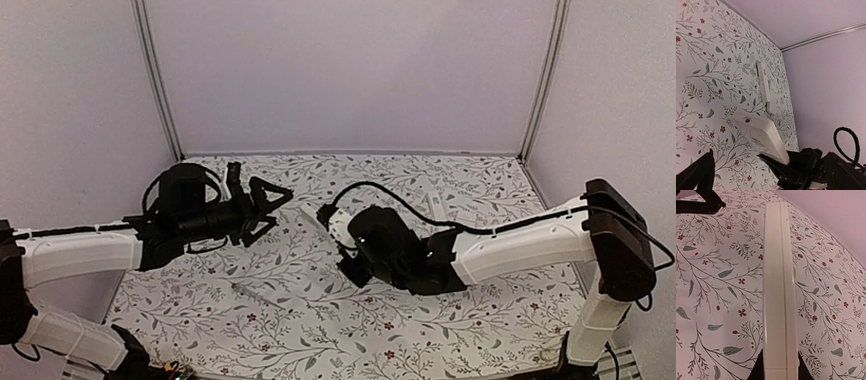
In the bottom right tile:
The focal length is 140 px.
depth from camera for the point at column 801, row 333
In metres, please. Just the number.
0.232
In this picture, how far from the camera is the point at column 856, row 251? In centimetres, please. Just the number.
44.7
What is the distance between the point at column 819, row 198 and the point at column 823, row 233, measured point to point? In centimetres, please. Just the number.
16.0
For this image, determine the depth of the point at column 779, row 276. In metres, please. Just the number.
0.061
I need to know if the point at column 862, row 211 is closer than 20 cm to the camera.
no
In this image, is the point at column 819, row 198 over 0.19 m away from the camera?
yes
